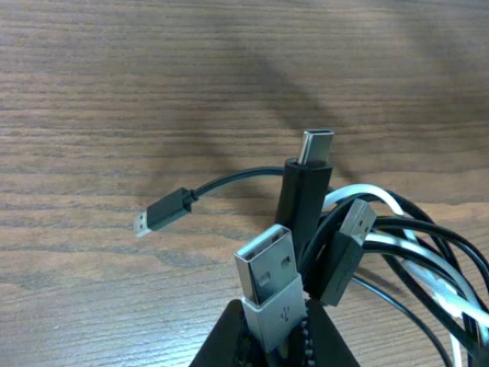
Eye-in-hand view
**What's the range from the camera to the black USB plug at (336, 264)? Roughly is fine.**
about 10 cm

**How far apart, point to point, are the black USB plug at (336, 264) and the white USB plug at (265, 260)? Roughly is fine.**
about 4 cm

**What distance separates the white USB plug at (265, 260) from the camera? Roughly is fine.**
about 7 cm

